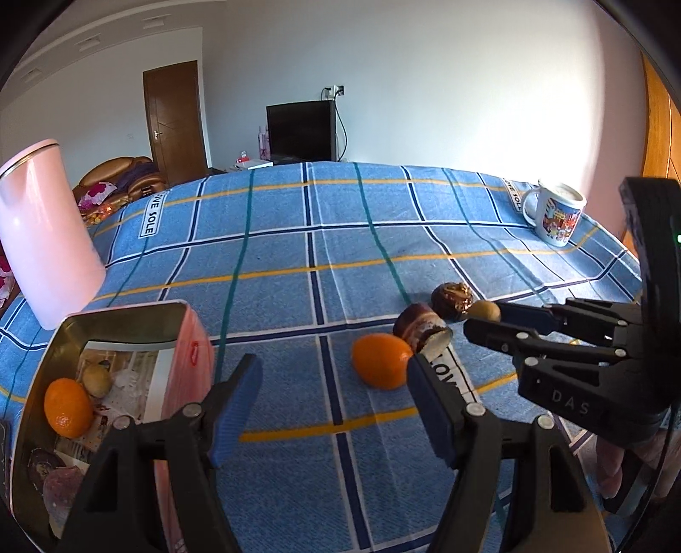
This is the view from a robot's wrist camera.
(1) Which of the pink tin near (194, 340) and point (381, 131) is at the front, depth-wise?
Solution: The pink tin near (194, 340).
(2) Depth estimate for point (492, 124), please. (in cm)
Solution: 82.8 cm.
(3) Measure point (533, 337) to the pink tin near (194, 340), straight line. (in cm)
Solution: 20.0 cm.
(4) Distance of point (236, 301) relative to point (525, 212)? (in cm)
Solution: 50.0 cm.
(5) What depth does the camera see point (533, 337) at? (in cm)
Solution: 11.2 cm.
(6) Depth to point (275, 356), please. (in cm)
Solution: 17.8 cm.
(7) How far does point (525, 212) lie from the point of view of this shot? (in cm)
Solution: 37.6 cm.
